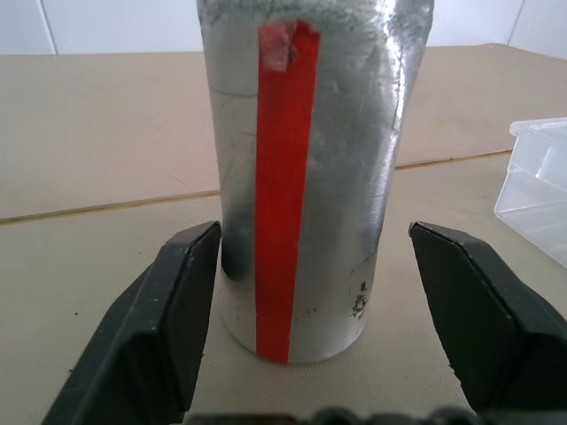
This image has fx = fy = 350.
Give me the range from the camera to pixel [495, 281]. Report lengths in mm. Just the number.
66

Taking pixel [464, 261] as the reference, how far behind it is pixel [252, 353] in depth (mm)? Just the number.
32

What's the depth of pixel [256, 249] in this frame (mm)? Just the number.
83

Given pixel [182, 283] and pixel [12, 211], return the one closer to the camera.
pixel [182, 283]

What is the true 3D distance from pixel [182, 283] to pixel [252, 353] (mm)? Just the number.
49

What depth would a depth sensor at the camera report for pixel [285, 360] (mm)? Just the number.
101

